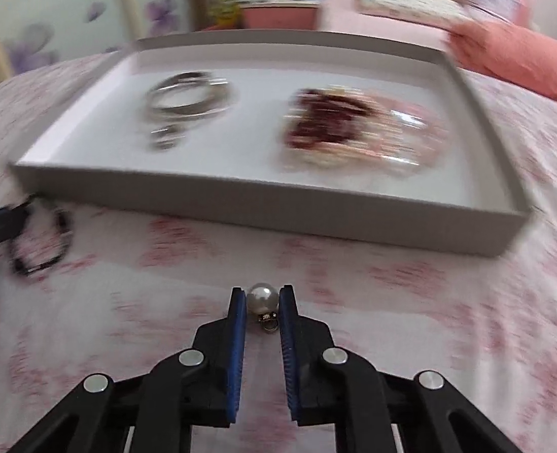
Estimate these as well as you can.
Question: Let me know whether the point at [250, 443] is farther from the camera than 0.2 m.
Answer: nope

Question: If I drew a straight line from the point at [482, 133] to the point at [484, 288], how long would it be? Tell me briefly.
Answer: Roughly 0.108 m in a straight line.

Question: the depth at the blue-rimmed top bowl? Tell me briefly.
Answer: No blue-rimmed top bowl in view, so I can't say.

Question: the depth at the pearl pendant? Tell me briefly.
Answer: Estimated at 0.119 m.

